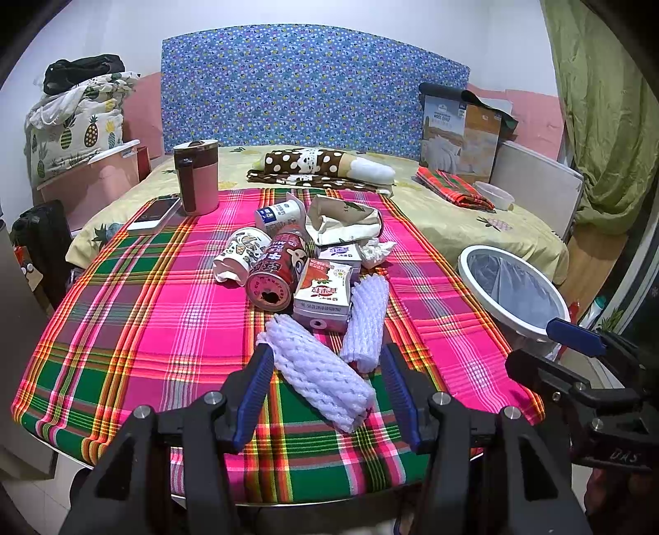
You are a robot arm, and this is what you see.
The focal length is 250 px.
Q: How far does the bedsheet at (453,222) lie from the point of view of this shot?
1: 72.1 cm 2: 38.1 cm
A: 1
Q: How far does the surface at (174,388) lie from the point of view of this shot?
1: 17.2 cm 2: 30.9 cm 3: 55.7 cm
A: 1
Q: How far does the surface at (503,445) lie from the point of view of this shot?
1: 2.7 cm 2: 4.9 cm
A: 2
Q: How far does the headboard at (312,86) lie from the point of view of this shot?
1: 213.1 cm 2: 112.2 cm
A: 2
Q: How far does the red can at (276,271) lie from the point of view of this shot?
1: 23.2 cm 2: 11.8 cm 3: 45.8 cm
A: 1
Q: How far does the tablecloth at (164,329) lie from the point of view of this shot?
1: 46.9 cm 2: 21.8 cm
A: 2
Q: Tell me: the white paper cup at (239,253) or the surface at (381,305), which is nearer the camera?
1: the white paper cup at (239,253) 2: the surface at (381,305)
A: 2
